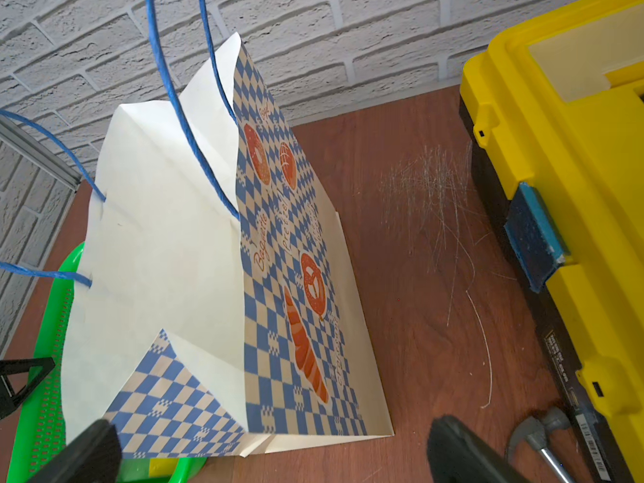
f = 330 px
Please tell me the depth of point (556, 305) as seen from the camera. Answer in cm.
26.2 centimeters
Along the viewing direction, how far away is point (364, 134) (cm)?
55.2 centimeters
How far is it from point (374, 442) over to point (555, 369) (cm)?
17.8 centimeters
